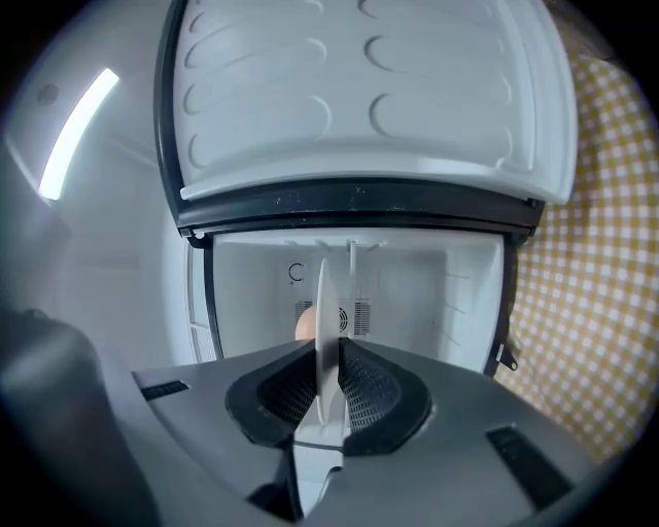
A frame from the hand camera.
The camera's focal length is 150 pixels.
[request] Work out how far the egg near column 307, row 322 is from the camera's viewpoint. [millimetres]
[reply] 126 millimetres
